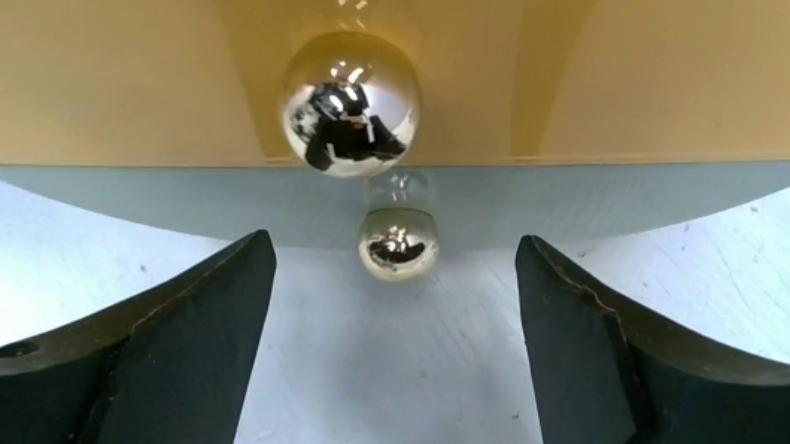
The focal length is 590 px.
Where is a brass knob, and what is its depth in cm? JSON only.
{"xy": [352, 94], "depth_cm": 8.7}
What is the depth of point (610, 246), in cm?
21.6
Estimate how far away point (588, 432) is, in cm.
9.1
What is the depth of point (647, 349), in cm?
7.8
